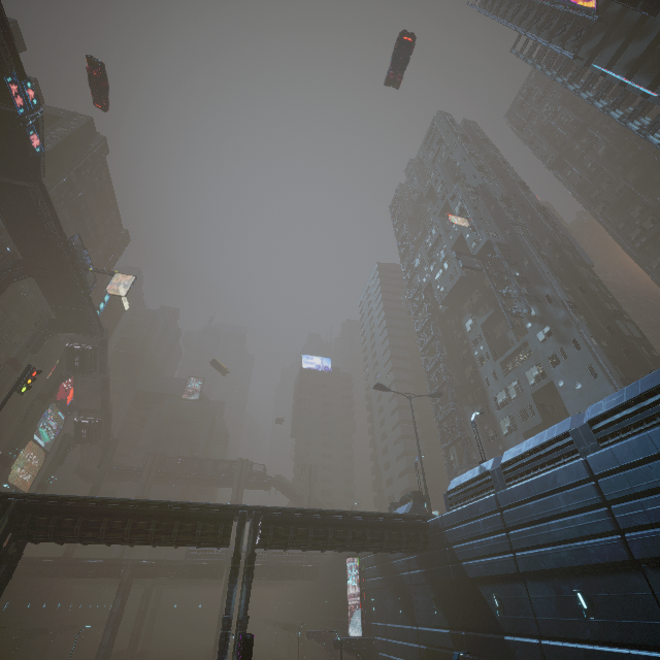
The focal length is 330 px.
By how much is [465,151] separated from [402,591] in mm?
62086

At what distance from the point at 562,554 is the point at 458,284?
3731 cm

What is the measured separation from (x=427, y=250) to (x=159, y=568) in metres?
62.6

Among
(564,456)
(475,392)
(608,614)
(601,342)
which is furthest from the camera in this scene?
(475,392)

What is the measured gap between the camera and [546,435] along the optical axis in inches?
659

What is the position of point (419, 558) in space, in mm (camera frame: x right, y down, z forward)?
(6644, 17013, 24578)

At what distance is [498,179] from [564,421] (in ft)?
169

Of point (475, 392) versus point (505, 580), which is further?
point (475, 392)

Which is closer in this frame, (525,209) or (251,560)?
(251,560)

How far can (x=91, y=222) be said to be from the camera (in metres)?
63.2

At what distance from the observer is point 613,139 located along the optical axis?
56875 mm

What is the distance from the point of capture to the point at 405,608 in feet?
84.1

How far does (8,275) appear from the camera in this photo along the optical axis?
38094 mm

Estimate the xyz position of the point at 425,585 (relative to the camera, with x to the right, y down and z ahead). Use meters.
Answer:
(6.84, 18.31, 23.67)

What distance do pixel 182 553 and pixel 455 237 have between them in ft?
262

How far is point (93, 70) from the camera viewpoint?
105ft

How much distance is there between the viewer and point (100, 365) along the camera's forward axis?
5194 centimetres

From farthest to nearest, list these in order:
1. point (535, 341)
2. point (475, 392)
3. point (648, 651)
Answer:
1. point (475, 392)
2. point (535, 341)
3. point (648, 651)

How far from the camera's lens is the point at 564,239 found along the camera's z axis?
43.8m

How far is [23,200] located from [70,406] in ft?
117

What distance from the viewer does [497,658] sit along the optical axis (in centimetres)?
1675

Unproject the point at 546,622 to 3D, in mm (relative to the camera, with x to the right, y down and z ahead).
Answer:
(9565, 12943, 14609)
